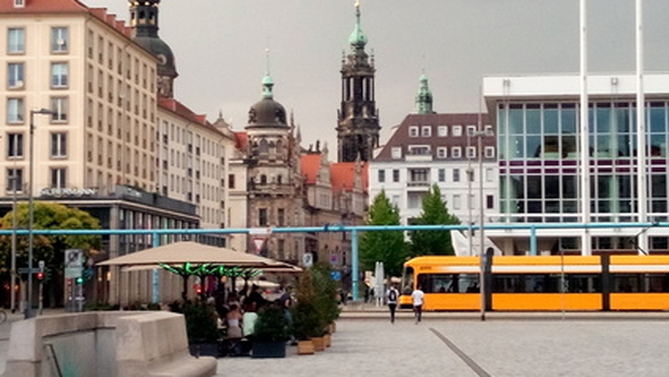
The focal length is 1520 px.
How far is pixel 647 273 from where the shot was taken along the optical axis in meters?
68.2

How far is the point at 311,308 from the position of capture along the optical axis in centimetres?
3579

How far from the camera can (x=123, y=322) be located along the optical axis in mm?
21637

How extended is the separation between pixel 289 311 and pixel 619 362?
10357 mm

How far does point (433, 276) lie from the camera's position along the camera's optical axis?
7227 cm

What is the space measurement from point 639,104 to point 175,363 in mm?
54201

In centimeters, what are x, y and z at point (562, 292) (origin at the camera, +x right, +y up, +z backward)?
(1017, -465, -6787)

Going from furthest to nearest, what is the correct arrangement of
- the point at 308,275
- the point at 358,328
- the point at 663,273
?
1. the point at 663,273
2. the point at 358,328
3. the point at 308,275

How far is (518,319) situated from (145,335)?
43212 millimetres

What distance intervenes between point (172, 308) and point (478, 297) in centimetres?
3795

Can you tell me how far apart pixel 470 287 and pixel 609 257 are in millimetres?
6841

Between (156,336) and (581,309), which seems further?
(581,309)

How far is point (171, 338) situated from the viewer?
2492 cm

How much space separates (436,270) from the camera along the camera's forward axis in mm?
72075

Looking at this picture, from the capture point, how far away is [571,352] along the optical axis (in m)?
34.0

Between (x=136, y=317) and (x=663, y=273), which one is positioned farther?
(x=663, y=273)

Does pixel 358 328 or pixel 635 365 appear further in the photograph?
pixel 358 328

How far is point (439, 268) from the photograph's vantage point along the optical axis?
71.9m

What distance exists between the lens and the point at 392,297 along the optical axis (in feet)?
204

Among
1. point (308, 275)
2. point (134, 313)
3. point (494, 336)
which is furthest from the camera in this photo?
point (494, 336)

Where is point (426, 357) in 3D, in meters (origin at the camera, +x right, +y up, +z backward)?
(2.00, -3.65, -32.98)

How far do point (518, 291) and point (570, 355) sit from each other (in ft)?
124

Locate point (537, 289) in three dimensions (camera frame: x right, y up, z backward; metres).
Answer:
(9.29, -4.62, -69.70)
